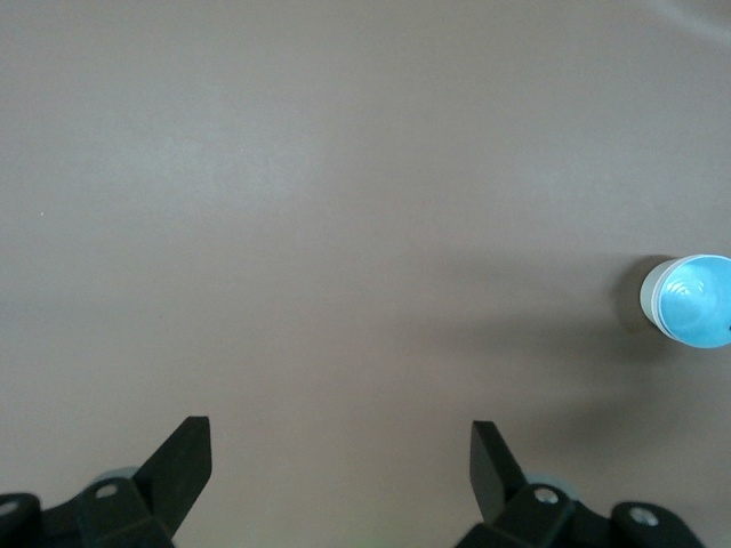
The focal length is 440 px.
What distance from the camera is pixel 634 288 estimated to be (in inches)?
24.32

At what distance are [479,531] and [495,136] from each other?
22.53 inches

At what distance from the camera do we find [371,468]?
2.139 feet

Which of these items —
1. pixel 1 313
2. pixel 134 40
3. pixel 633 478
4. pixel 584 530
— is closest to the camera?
pixel 584 530

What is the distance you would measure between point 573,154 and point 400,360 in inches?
14.43

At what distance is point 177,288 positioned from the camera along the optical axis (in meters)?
0.610

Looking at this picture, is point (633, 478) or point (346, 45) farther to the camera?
point (633, 478)

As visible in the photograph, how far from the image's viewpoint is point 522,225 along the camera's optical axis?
604 mm

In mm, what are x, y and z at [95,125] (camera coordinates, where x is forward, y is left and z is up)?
(577, 360, 203)

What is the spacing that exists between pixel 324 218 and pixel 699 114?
519 millimetres

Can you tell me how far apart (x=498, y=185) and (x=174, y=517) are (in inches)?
21.97

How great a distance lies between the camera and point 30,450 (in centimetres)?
64.2

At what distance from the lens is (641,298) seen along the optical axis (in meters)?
0.609

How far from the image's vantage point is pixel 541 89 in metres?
0.578

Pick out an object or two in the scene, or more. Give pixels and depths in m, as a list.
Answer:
- blue bowl (697, 303): 0.594 m

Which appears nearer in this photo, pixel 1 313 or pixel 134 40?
pixel 134 40

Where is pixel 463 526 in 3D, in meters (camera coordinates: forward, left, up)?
(0.666, -0.143, -0.376)

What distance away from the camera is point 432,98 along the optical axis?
578mm
